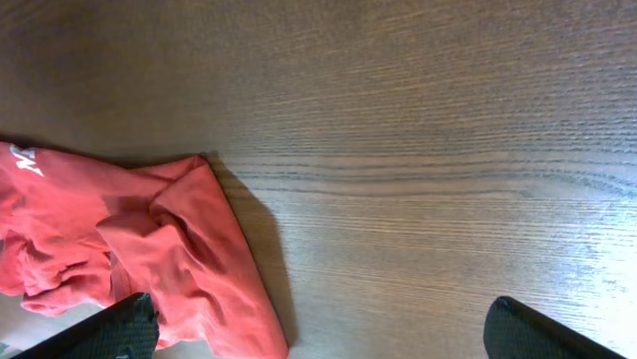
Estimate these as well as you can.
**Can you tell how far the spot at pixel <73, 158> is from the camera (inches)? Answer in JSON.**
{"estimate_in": 14.1}

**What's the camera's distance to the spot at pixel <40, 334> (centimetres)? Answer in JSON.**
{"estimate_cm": 70.2}

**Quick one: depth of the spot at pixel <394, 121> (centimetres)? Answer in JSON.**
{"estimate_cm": 21.3}

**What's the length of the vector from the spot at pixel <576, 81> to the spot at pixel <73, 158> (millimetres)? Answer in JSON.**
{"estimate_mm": 419}

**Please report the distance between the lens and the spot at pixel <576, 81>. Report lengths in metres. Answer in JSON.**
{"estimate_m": 0.167}

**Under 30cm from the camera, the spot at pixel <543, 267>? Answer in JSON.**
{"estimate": true}

